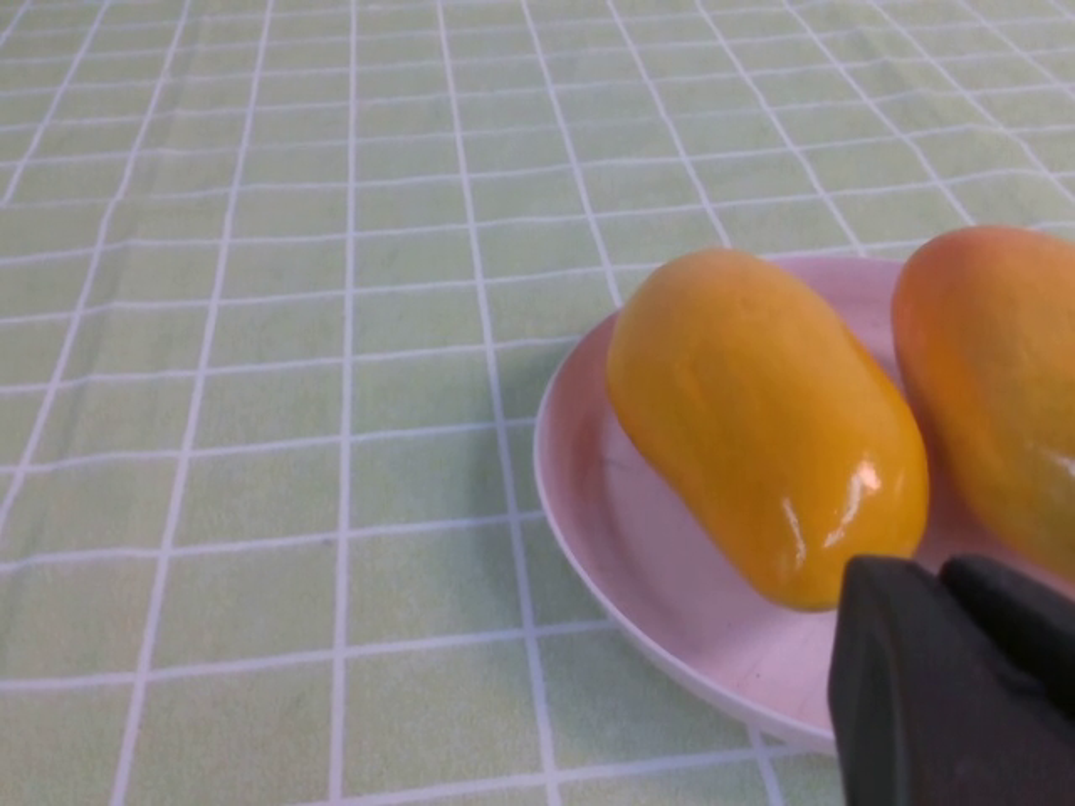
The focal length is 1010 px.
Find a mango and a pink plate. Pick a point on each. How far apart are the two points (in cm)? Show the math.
Mango: at (748, 393), depth ≈ 24.2 cm
Pink plate: at (751, 655), depth ≈ 24.8 cm
Difference in the image plane ≈ 6.4 cm
Depth difference = 24.8 - 24.2 = 0.6 cm
Distance = √(difference in the image plane² + depth difference²) = √(6.4² + 0.6²) = 6.4 cm
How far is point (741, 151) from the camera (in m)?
0.441
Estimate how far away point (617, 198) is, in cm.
41.5
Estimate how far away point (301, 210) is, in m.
0.416
